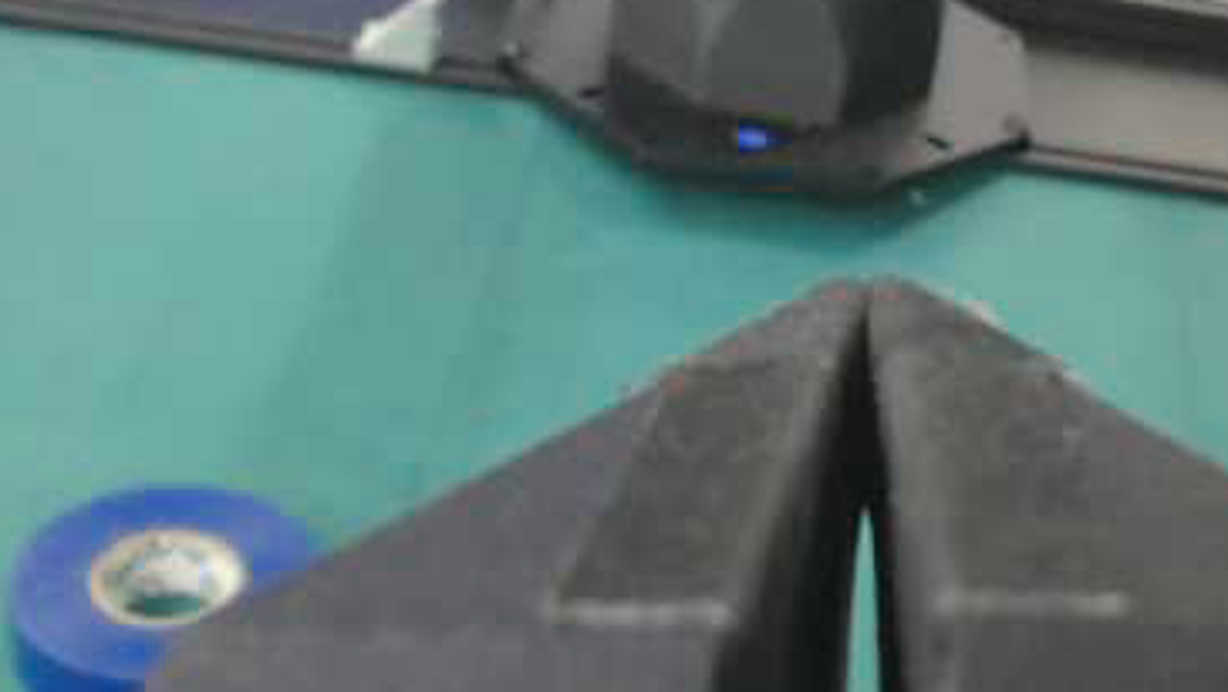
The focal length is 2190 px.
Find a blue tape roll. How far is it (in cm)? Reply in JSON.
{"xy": [140, 565], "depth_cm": 53.6}
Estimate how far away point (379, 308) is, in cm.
67.9
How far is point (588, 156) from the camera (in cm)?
78.5
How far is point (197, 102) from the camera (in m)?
0.769
